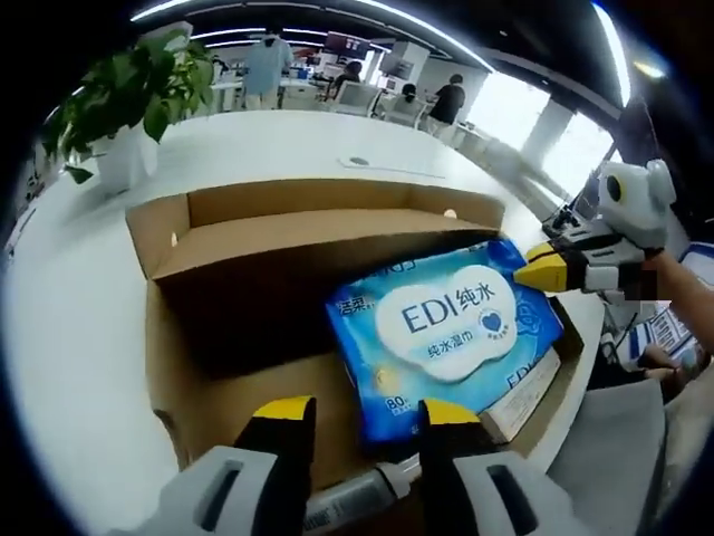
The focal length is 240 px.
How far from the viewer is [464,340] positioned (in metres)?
0.14

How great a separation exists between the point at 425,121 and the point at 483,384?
11.745 feet

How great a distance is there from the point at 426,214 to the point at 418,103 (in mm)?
3201

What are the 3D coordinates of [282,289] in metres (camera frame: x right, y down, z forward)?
(-0.049, -0.001, 0.129)

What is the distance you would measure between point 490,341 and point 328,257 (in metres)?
0.12

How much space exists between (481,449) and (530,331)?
11.5 cm

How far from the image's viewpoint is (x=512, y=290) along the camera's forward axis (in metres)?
0.16

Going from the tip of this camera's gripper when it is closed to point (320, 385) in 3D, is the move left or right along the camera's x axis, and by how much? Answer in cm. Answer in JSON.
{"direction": "left", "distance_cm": 3.2}

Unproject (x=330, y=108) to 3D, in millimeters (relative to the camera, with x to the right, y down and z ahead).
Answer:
(-383, -1868, 1847)

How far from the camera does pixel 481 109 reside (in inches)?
128.81

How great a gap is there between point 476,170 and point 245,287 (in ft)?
3.18

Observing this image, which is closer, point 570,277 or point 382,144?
point 570,277

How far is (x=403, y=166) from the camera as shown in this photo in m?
0.49

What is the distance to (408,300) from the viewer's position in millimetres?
150

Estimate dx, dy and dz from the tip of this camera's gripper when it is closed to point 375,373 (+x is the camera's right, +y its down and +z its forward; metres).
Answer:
(0.007, -0.005, 0.000)

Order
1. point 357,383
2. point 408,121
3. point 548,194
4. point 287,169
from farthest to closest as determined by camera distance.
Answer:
point 408,121 → point 548,194 → point 287,169 → point 357,383

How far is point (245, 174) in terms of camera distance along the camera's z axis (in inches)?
12.08

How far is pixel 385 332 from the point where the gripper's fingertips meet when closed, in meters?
0.03

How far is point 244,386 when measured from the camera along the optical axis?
0.459 ft

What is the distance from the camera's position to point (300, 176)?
1.110ft

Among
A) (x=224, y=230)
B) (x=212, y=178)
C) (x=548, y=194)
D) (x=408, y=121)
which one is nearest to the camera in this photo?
(x=224, y=230)

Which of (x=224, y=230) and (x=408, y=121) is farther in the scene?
(x=408, y=121)

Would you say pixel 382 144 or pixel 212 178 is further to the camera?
pixel 382 144

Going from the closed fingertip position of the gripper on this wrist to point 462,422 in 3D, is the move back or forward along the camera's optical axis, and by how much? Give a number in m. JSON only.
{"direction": "back", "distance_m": 0.040}

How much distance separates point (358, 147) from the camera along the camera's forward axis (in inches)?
19.83

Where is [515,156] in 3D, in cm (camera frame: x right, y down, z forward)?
(264.0, -240.7, 307.2)
